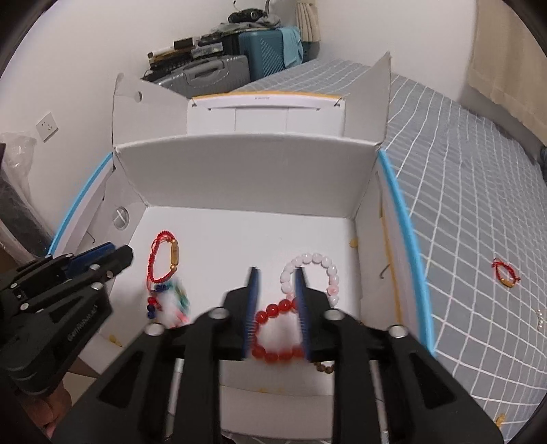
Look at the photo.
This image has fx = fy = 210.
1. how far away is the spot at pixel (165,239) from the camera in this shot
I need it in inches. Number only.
10.2
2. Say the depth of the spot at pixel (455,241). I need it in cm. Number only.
25.0
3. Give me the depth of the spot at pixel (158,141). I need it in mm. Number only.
206
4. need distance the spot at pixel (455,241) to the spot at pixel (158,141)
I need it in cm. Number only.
44.7
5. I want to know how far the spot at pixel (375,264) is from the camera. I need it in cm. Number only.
18.3
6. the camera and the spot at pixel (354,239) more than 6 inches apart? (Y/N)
Y
